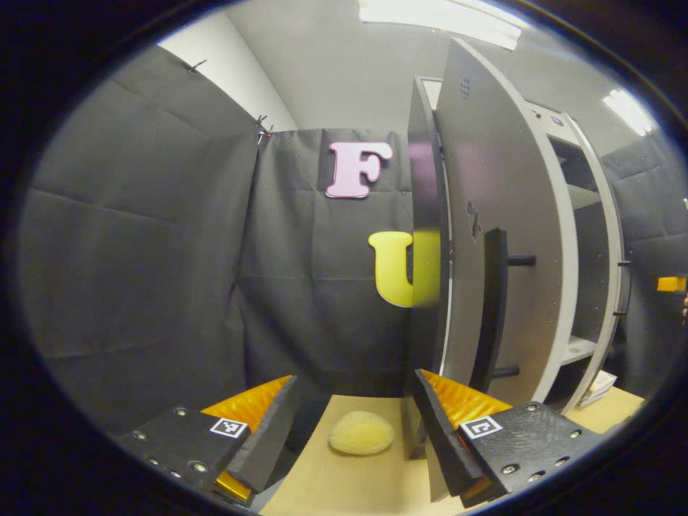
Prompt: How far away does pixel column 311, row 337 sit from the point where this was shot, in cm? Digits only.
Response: 81.1

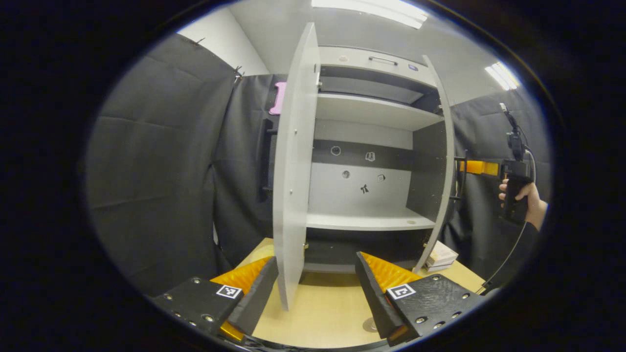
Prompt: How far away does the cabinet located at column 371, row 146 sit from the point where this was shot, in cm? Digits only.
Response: 69.2

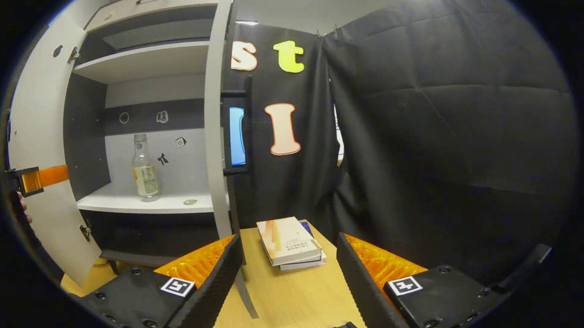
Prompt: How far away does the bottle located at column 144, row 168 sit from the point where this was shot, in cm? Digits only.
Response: 36.9

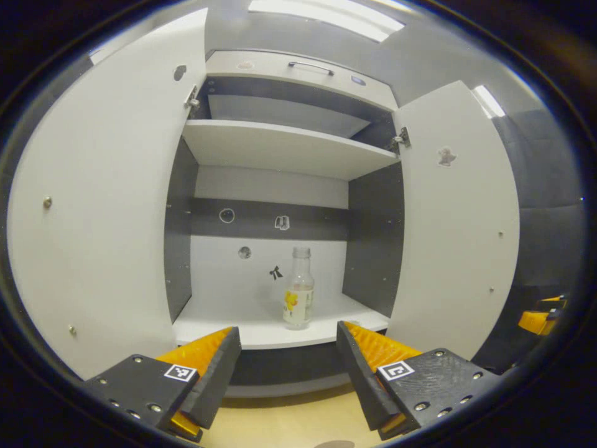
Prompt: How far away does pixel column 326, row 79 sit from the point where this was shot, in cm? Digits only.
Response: 36.5

